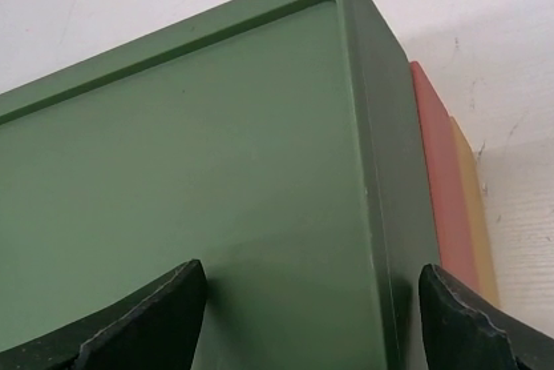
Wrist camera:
To be in line with the green top drawer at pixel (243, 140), the fingertips should slide 20 millimeters to the left.
In this image, the depth of the green top drawer is roughly 148 millimeters.
